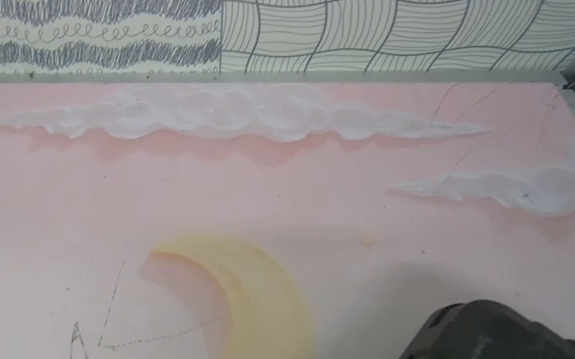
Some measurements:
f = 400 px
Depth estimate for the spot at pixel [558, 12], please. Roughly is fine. roughly 50 centimetres
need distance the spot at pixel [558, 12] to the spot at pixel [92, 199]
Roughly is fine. roughly 49 centimetres
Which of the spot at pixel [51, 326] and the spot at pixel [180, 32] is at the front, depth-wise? the spot at pixel [51, 326]
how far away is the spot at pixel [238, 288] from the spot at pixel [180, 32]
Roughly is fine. roughly 28 centimetres
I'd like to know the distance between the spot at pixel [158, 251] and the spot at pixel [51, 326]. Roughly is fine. roughly 10 centimetres
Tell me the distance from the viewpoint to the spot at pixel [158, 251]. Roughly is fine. roughly 31 centimetres
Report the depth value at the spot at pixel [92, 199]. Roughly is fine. roughly 33 centimetres
